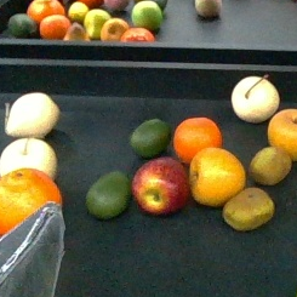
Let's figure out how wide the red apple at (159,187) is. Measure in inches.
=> 3.1 inches
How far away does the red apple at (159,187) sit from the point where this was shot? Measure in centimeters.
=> 65.9 centimeters
